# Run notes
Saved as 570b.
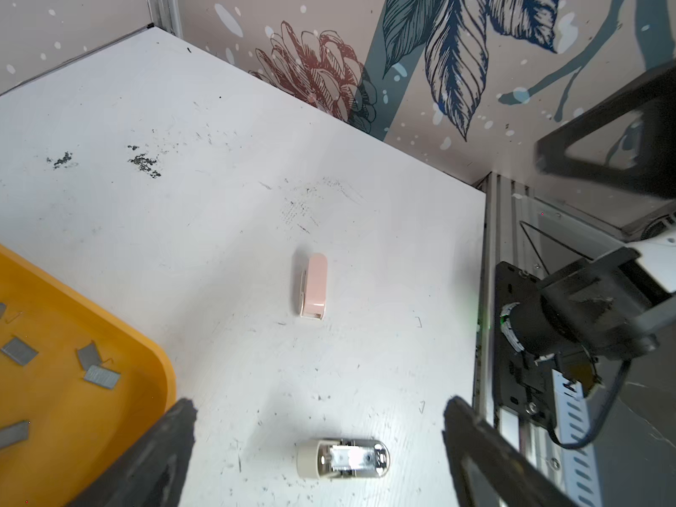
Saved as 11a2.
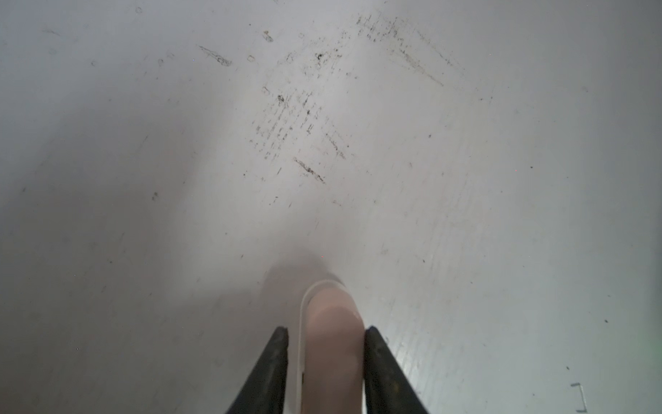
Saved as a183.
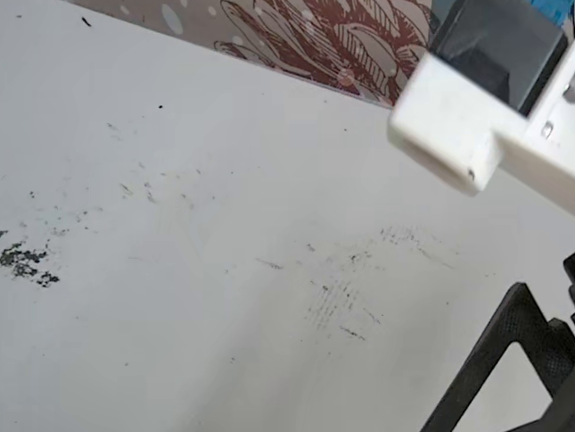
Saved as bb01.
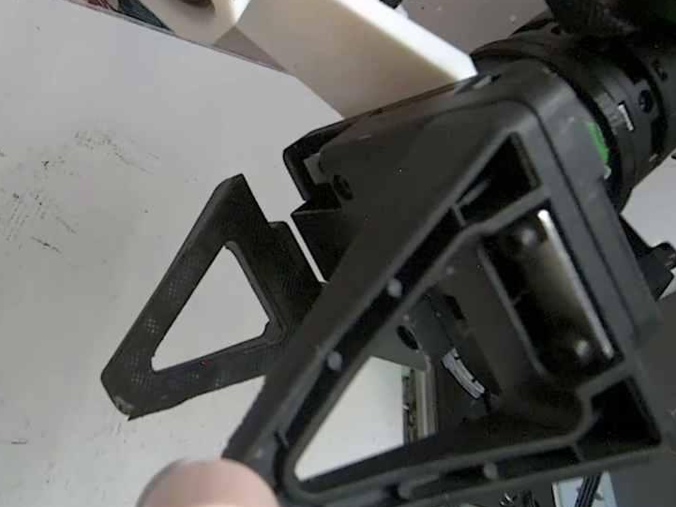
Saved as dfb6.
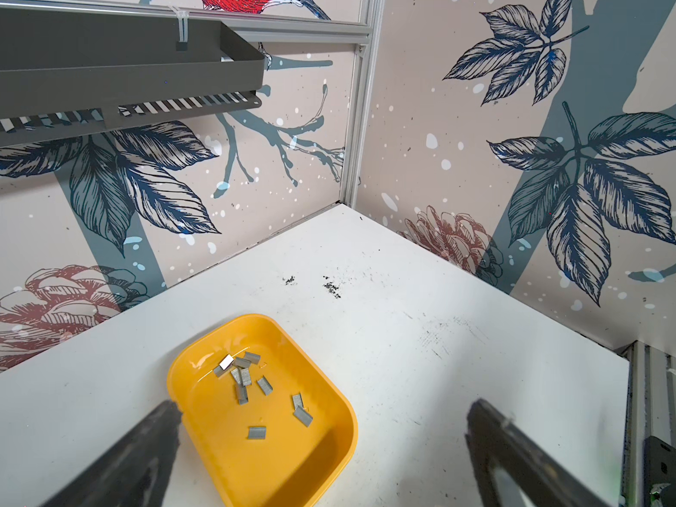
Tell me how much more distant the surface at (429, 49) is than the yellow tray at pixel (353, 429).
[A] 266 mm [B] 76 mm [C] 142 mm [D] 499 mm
[A] 266 mm
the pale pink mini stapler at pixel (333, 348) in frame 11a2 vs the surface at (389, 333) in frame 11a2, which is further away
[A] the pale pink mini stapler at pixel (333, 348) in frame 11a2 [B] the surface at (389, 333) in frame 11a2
[B] the surface at (389, 333) in frame 11a2
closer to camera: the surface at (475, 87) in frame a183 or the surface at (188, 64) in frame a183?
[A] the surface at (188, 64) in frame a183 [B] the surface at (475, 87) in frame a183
[B] the surface at (475, 87) in frame a183
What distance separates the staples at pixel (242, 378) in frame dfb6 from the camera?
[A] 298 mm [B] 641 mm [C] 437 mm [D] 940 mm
[C] 437 mm
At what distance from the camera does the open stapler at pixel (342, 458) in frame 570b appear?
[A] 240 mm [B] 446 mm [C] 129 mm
[A] 240 mm
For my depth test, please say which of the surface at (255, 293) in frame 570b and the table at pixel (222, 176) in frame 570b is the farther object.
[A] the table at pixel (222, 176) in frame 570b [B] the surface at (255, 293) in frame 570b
[A] the table at pixel (222, 176) in frame 570b
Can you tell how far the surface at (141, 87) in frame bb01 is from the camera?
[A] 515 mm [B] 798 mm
[A] 515 mm
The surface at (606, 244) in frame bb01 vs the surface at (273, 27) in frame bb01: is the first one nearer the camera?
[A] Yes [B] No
[A] Yes
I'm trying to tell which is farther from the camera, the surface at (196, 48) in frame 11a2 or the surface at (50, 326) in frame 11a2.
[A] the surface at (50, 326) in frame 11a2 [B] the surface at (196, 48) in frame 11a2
[B] the surface at (196, 48) in frame 11a2
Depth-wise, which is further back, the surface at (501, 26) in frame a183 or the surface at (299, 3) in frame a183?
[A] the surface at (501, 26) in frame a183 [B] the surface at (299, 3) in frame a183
[B] the surface at (299, 3) in frame a183
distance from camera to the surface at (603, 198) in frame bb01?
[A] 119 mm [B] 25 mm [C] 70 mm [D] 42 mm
[A] 119 mm
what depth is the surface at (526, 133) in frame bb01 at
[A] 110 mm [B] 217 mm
[A] 110 mm
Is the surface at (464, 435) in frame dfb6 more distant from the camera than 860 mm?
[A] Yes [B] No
[B] No
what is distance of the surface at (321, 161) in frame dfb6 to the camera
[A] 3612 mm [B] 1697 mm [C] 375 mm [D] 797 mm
[D] 797 mm
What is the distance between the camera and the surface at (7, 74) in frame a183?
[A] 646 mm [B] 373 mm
[A] 646 mm
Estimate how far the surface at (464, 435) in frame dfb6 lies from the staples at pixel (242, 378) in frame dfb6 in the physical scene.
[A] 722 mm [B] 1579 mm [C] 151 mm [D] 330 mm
[D] 330 mm
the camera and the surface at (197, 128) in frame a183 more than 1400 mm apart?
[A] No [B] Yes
[A] No
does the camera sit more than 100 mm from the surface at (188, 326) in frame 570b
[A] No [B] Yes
[B] Yes
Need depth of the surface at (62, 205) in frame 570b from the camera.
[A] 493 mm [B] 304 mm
[B] 304 mm
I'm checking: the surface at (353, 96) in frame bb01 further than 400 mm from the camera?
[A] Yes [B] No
[B] No
